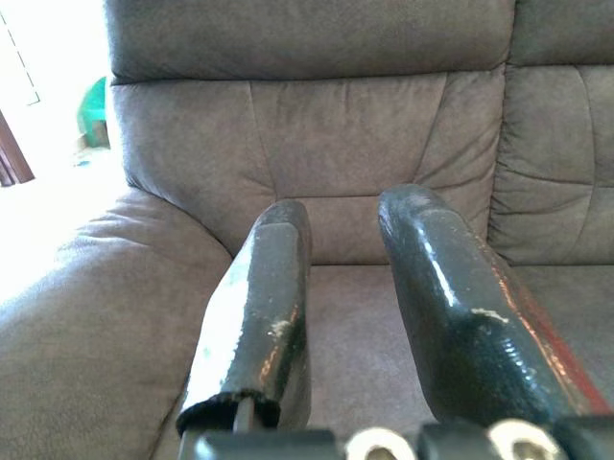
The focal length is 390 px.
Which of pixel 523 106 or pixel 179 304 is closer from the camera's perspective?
pixel 179 304

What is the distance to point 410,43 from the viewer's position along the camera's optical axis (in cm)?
57.8

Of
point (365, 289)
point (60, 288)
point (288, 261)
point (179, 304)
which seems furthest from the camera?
point (365, 289)

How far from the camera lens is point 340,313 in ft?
1.775

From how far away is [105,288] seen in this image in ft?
1.544

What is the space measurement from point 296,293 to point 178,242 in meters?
0.574

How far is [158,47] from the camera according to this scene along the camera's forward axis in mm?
605

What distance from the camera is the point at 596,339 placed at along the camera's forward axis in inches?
19.47

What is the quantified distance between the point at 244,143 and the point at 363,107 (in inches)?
7.79

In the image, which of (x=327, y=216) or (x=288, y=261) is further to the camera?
(x=327, y=216)

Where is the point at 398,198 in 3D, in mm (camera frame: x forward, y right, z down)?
(85, 21, -5)

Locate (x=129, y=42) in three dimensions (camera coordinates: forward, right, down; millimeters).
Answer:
(612, -280, -285)

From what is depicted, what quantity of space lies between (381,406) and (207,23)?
0.573 meters

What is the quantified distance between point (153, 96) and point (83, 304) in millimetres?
359

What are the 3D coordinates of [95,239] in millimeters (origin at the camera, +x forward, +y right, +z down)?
(552, -301, 25)

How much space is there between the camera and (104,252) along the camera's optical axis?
20.74 inches

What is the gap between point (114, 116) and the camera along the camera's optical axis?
0.665m

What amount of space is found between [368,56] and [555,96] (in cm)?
30.0

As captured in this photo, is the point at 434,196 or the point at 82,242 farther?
the point at 82,242

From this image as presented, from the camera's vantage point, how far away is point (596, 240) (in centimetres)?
62.0

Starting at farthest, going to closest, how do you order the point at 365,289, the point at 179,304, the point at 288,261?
the point at 365,289
the point at 179,304
the point at 288,261

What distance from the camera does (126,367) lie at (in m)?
0.413

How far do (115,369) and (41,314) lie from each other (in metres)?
0.102
